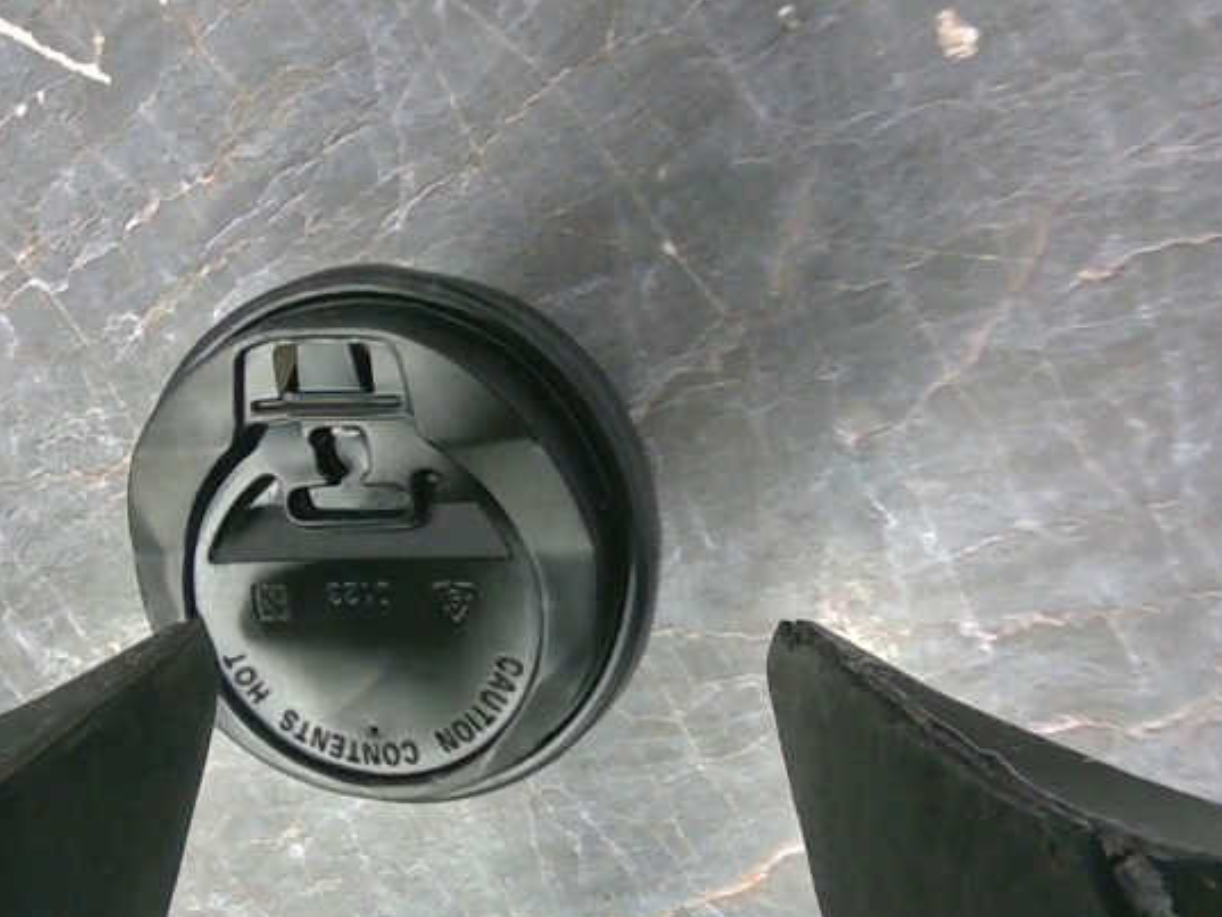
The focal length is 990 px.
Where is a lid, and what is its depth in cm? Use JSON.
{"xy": [394, 515], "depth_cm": 14.6}
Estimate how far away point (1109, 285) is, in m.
0.207
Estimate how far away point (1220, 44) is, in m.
0.192
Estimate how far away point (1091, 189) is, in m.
0.203
